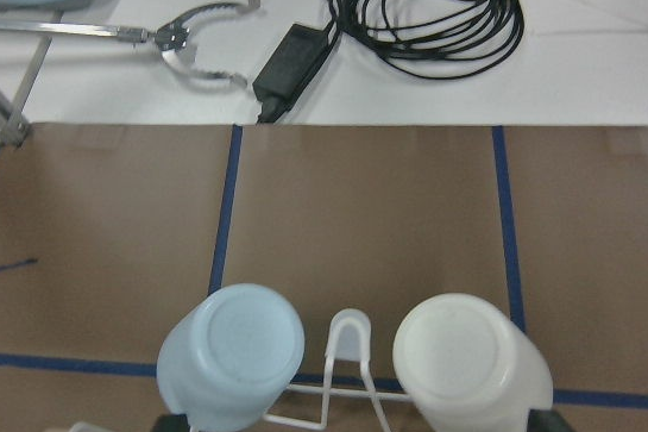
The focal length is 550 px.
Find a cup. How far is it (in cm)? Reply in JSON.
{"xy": [231, 357], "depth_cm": 27.4}
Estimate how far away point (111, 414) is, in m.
0.414
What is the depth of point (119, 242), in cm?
48.2
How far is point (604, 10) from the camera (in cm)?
64.2
